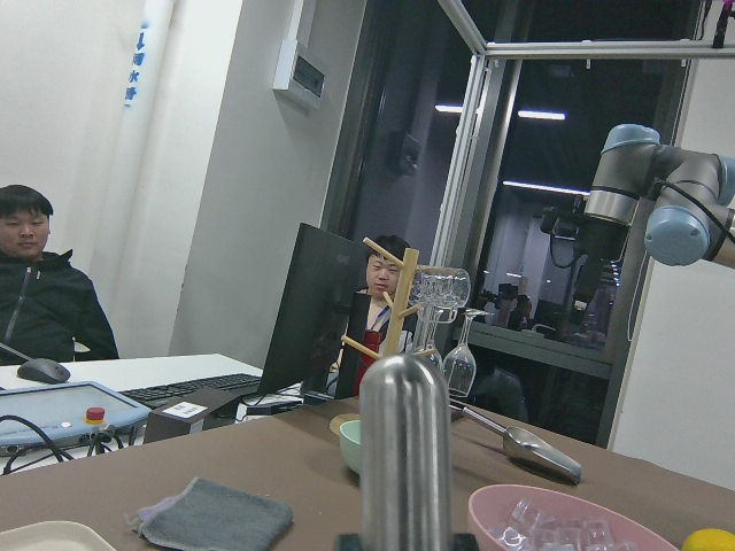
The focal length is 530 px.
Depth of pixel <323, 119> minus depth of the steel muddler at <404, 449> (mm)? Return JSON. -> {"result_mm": 2858}
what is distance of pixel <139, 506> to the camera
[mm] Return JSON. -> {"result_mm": 552}
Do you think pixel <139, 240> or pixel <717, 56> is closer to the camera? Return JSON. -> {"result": "pixel <717, 56>"}
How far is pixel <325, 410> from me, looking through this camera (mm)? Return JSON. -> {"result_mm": 1036}
